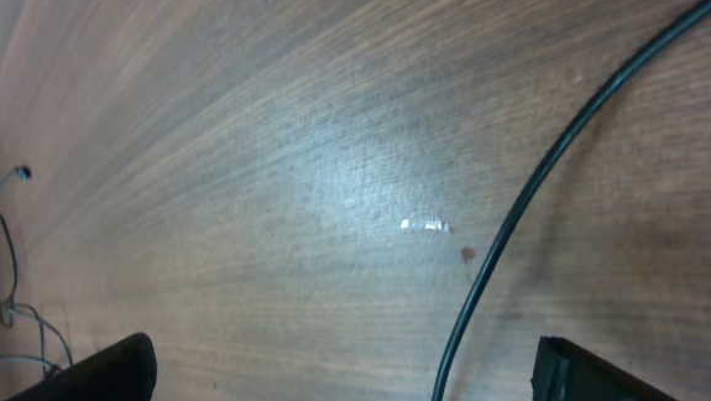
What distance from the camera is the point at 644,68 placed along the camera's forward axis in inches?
4.02

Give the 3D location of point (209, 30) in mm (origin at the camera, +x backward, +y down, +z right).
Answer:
(-219, -93, -80)

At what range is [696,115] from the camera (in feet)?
0.318

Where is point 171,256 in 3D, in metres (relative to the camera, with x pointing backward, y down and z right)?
(-0.276, 0.039, -0.128)

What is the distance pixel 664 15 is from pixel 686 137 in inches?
1.20

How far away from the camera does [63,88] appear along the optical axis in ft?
1.258

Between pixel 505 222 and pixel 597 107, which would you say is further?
pixel 505 222

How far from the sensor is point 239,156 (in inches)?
8.42

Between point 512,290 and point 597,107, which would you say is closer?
point 597,107

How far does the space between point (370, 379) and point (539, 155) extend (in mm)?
115

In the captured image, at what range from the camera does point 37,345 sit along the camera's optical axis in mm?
579

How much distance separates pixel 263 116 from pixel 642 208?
0.519 feet

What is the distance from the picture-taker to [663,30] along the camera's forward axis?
9.9cm

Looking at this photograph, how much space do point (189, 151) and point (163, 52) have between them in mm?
67

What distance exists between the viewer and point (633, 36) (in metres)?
0.103

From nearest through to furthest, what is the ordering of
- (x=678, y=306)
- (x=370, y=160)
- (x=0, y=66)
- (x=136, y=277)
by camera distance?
(x=678, y=306) → (x=370, y=160) → (x=136, y=277) → (x=0, y=66)

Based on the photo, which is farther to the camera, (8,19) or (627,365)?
(8,19)

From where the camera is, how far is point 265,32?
19.1cm

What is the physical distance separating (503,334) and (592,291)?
32 millimetres

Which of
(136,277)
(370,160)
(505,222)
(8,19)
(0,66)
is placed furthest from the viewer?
(0,66)

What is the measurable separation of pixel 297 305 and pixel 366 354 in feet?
0.147

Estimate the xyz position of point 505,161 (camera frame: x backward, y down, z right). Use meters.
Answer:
(-0.127, -0.012, 0.047)

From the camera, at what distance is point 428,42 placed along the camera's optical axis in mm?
139
